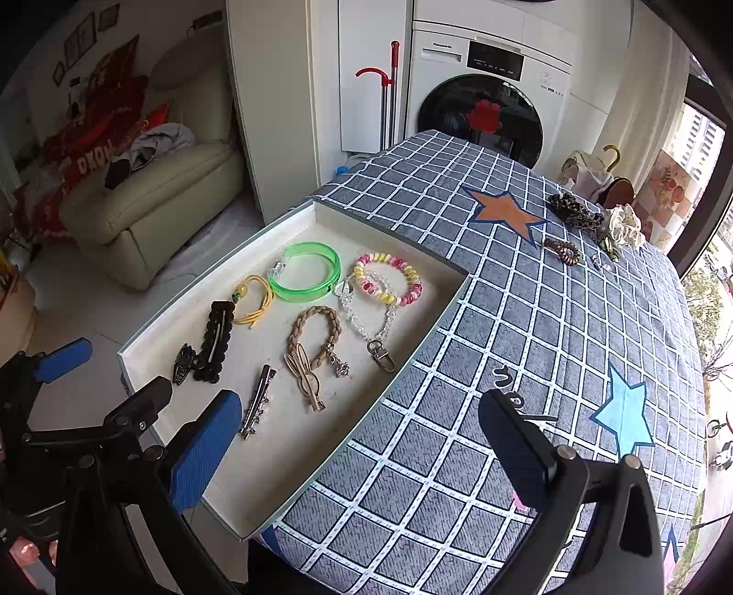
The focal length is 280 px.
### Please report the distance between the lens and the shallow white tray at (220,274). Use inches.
About 10.7in.

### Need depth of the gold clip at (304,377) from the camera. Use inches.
About 8.5in.

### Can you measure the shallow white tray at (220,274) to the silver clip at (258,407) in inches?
About 5.9in.

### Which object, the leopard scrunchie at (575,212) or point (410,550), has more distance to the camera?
The leopard scrunchie at (575,212).

